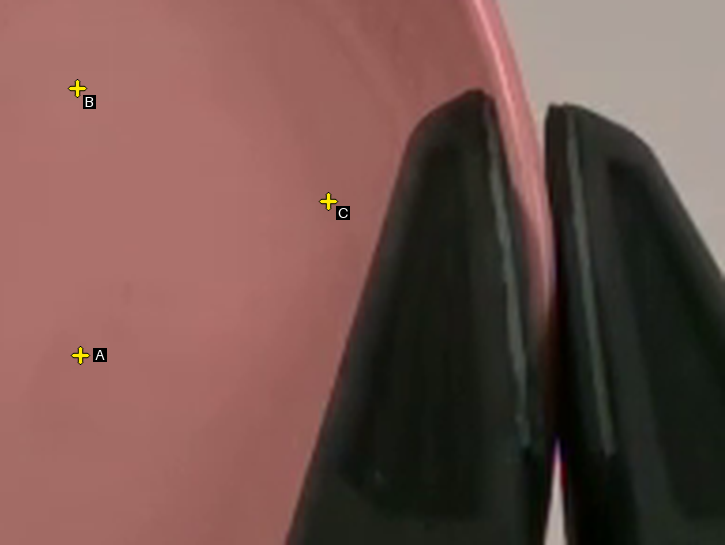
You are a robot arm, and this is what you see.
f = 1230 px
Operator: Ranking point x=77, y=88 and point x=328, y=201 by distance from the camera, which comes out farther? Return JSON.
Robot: {"answer": "point x=77, y=88"}
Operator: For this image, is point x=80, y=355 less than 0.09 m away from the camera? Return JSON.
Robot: {"answer": false}
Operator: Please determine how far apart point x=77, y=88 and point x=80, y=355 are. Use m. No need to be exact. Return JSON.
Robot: {"answer_m": 0.04}
